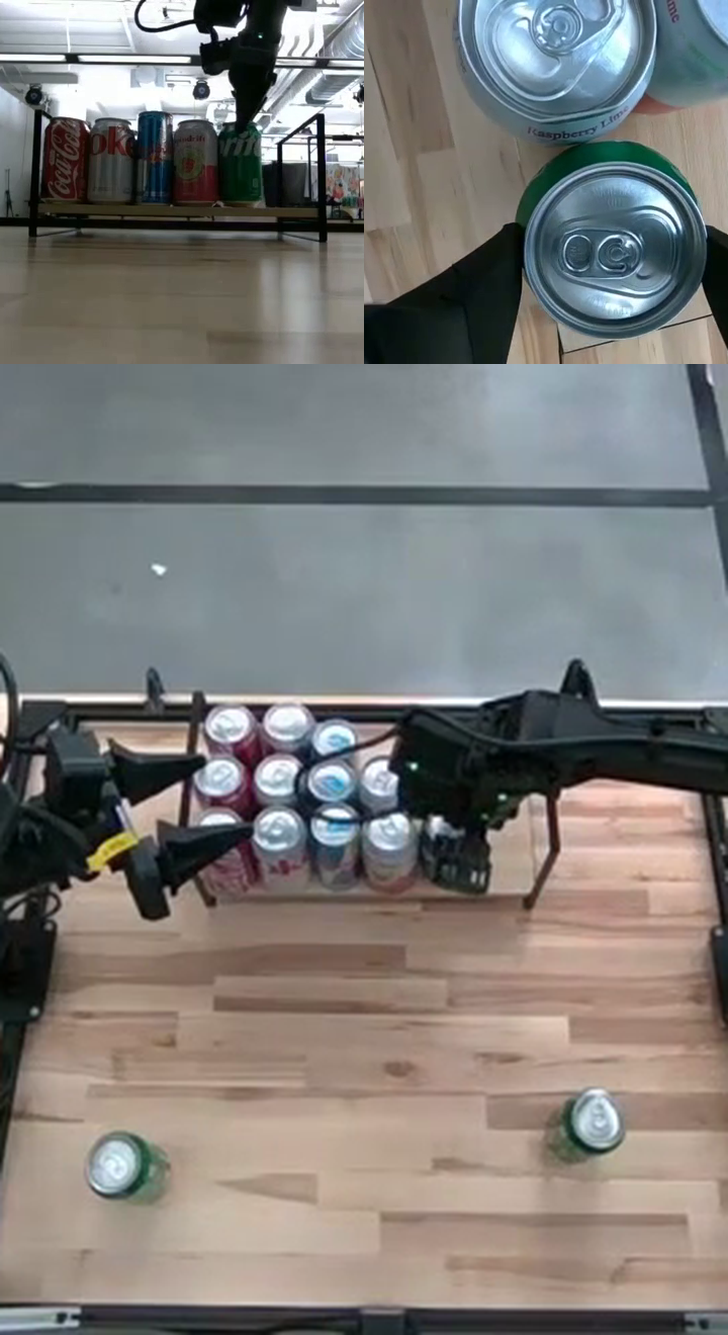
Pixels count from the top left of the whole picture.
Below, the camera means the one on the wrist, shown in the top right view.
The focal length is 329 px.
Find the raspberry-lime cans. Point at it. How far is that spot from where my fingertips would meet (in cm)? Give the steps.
Where the fingertips would meet: at (619, 238), depth: about 10.9 cm
Raspberry-lime cans: at (552, 61), depth: about 9.1 cm
Ahead = object depth - fingertip depth = 9.1 - 10.9 = -1.8 cm
Right of the fingertips: about -2.0 cm
Down from the fingertips: about -5.2 cm
Straight-line distance = sqrt(ahead^2 + right^2 + down^2) = sqrt((-1.8)^2 + (-2.0)^2 + (-5.2)^2) = 5.9 cm
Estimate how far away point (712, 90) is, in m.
0.12
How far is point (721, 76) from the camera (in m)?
0.11
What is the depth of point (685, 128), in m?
0.23
